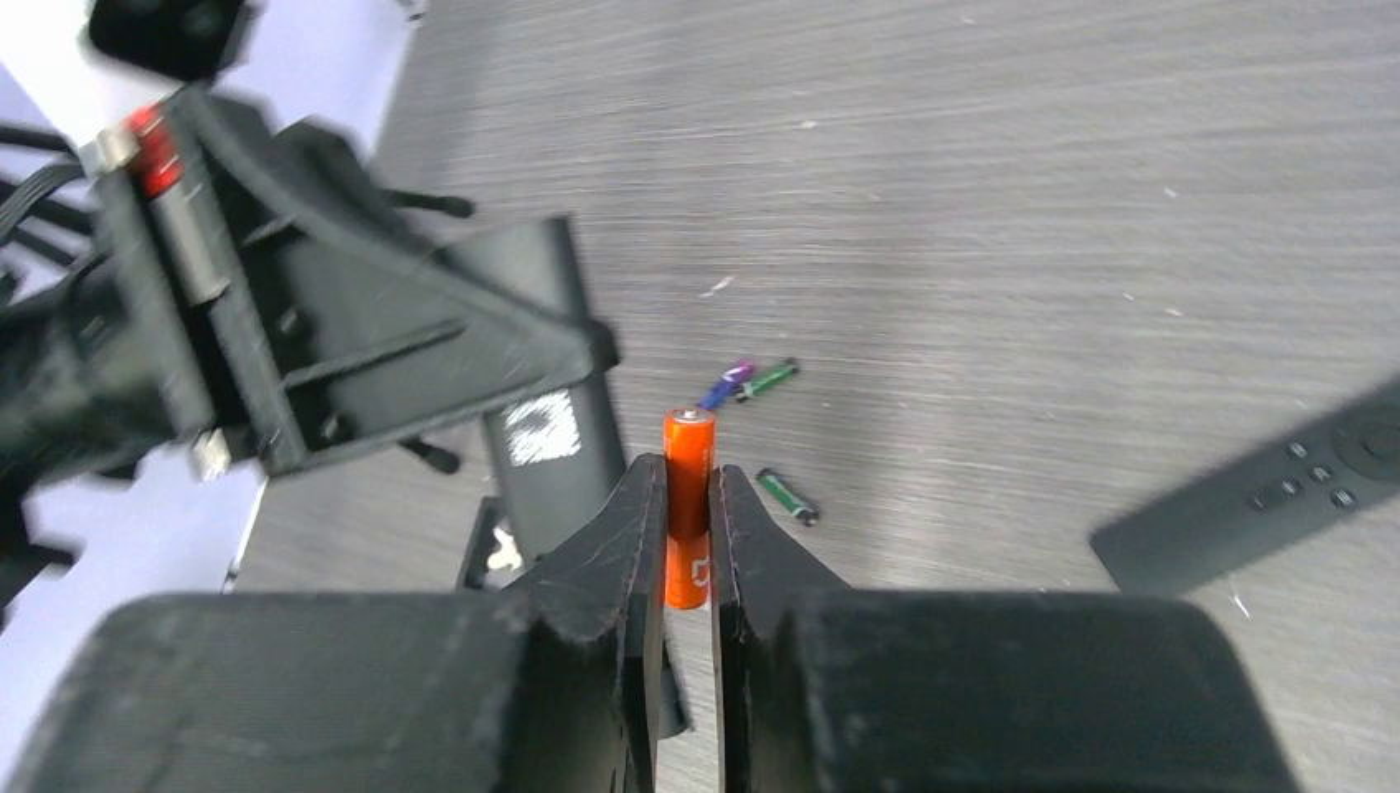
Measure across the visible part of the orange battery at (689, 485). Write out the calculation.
Actual size ≈ 4.0 cm
Edges: (689, 408), (689, 608)
Size in the image = 608 - 408 = 200 px
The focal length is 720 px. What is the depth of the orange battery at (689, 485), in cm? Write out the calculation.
Depth = focal length * actual size / size in the image = 720 * 4.0 / 200 = 14.4 cm
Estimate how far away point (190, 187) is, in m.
0.175
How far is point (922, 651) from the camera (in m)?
0.032
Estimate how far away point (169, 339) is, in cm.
17.5
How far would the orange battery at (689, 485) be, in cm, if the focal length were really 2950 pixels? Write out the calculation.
Depth = focal length * actual size / size in the image = 2950 * 4.0 / 200 = 59.0 cm
